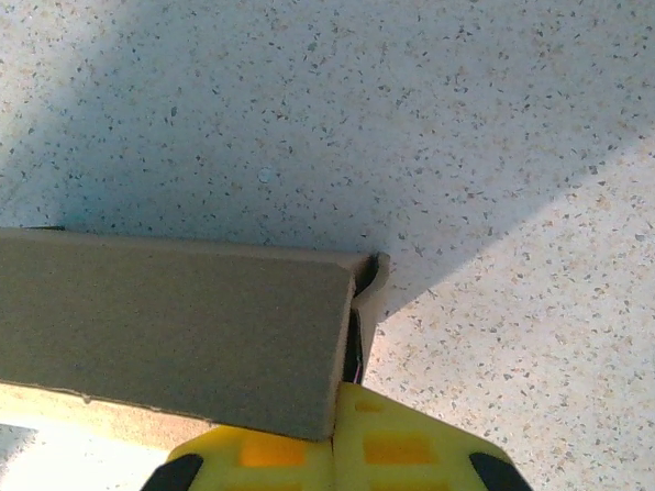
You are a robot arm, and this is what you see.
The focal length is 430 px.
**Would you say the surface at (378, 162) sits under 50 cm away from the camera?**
Yes

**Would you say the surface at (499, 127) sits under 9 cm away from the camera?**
No

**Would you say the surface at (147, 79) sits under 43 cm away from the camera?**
Yes

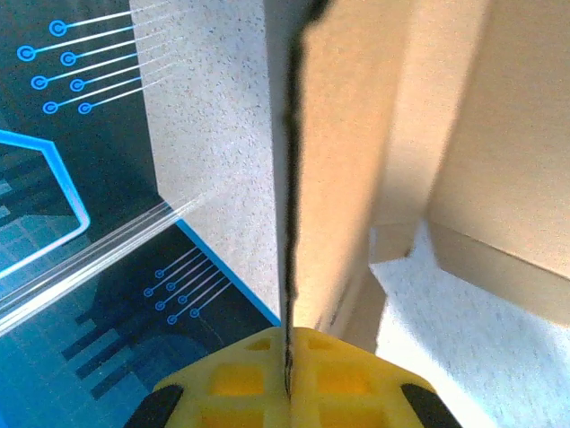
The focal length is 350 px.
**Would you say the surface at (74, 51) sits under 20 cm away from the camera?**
No

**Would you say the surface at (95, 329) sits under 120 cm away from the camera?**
Yes

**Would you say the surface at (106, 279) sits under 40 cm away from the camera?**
No

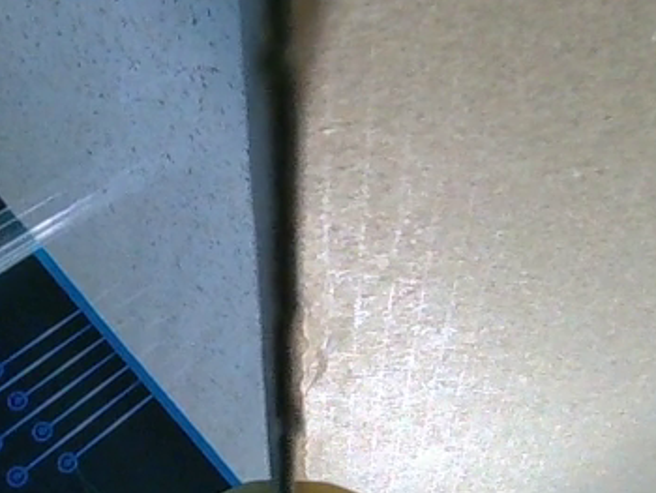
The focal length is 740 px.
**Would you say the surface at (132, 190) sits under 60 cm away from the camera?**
Yes

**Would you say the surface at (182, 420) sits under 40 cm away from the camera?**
No

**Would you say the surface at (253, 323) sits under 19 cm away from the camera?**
No

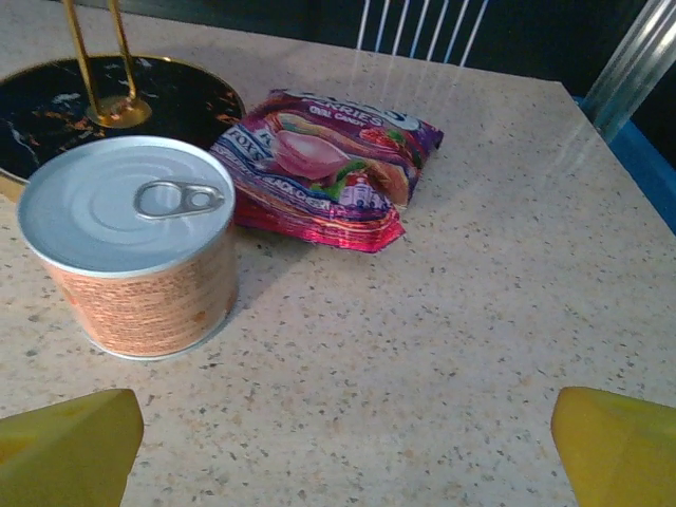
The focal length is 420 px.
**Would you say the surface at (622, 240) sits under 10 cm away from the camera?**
No

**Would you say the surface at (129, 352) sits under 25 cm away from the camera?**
Yes

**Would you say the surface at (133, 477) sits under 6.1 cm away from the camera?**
No

